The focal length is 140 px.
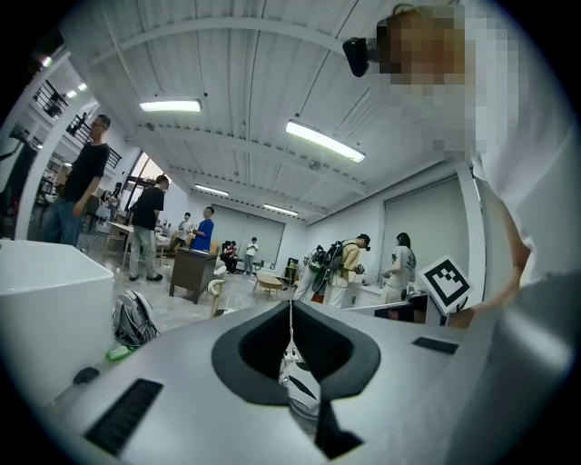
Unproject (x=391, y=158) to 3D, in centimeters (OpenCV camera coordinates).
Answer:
(172.4, -127.0, 183.2)

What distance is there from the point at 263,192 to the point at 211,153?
190.7 cm

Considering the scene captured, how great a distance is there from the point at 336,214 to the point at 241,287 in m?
3.458

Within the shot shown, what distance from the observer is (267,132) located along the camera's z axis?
6.493 feet

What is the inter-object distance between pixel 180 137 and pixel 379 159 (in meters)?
3.731

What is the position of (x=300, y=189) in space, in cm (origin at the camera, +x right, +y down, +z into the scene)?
(29.0, -123.7, 372.7)

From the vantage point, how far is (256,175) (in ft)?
11.266

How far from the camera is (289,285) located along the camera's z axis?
4601 mm

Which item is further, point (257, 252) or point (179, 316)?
point (257, 252)

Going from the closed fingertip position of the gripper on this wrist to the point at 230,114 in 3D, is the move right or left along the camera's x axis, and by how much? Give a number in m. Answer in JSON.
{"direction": "left", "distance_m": 0.951}

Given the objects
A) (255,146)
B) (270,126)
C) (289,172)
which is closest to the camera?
(270,126)

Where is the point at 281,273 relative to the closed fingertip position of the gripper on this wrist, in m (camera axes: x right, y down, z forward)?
(-0.299, 1.458, 4.885)

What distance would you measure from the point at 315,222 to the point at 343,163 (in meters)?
3.171

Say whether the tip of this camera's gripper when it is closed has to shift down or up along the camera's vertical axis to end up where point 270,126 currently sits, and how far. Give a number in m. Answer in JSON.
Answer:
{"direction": "up", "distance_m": 1.767}

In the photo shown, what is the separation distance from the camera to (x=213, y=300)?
720 millimetres

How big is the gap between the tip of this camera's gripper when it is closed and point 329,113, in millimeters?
2190

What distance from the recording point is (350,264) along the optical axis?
76.28 inches

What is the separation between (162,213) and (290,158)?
5413mm

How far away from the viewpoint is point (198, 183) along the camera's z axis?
385.6 cm

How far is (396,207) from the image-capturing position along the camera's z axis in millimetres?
2310

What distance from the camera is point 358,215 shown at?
124.87 inches

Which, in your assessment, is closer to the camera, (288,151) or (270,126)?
(270,126)

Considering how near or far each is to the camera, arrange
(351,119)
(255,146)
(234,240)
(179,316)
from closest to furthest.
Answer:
1. (179,316)
2. (351,119)
3. (255,146)
4. (234,240)

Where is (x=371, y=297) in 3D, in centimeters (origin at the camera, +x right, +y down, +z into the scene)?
(118.0, 92.2, 169.7)

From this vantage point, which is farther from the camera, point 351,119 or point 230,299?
point 230,299

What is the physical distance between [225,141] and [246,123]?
0.565 metres

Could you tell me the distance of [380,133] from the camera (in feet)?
4.850
